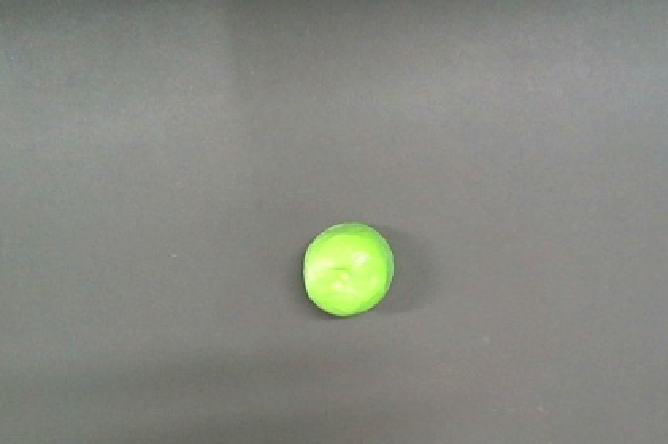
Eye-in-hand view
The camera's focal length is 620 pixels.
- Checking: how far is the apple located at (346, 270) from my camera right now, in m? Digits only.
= 0.486
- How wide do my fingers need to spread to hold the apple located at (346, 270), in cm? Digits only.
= 7.5
